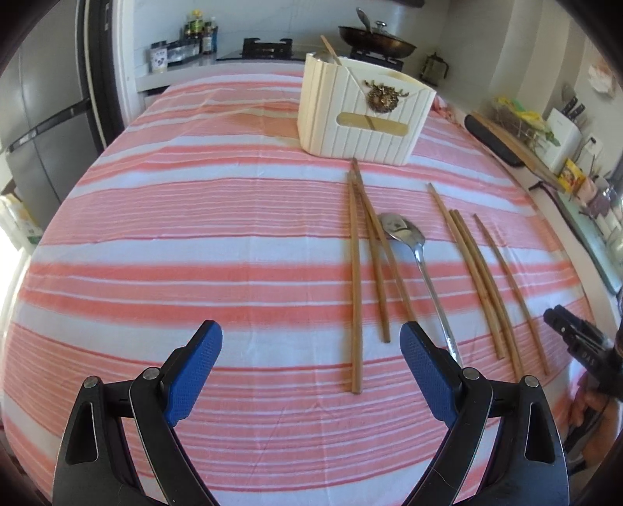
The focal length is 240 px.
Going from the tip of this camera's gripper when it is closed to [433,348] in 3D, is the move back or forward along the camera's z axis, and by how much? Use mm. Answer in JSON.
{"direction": "back", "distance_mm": 48}

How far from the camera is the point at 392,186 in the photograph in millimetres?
270

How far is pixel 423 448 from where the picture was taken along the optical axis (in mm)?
107

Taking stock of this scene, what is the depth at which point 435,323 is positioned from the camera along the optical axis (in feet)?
0.552

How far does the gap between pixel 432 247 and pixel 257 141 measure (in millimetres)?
254

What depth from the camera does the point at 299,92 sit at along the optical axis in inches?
17.95

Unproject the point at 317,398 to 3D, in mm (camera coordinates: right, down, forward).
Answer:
(5, 85, 128)

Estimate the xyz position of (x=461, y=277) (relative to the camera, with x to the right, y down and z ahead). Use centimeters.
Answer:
(14.9, 1.9, 20.0)

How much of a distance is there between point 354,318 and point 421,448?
108mm

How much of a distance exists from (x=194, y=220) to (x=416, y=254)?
0.647ft

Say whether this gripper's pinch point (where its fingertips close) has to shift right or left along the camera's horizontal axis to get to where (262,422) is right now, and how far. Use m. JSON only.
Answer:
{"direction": "left", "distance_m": 0.027}

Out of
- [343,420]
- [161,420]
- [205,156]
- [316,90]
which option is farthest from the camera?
[205,156]

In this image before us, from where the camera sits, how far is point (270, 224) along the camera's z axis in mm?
206

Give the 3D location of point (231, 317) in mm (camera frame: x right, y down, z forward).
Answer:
(-52, 40, 152)

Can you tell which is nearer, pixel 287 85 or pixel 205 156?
pixel 205 156

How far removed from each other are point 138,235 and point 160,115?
0.348 metres

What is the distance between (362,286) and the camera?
18.2 centimetres

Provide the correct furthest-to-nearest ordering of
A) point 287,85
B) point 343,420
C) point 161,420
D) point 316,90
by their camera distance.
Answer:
point 287,85 > point 316,90 > point 343,420 > point 161,420

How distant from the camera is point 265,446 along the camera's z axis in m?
0.105

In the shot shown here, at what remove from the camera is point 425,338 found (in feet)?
0.297

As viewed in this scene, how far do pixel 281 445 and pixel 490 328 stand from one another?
19.7cm

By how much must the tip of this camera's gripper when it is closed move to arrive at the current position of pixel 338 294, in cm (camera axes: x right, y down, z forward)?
(2.2, -0.7, 4.4)

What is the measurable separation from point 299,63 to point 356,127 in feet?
1.628

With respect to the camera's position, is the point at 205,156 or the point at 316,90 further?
the point at 205,156

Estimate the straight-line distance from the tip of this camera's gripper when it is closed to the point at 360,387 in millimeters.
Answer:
56

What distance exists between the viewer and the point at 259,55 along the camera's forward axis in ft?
1.995

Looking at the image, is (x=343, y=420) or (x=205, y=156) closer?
(x=343, y=420)
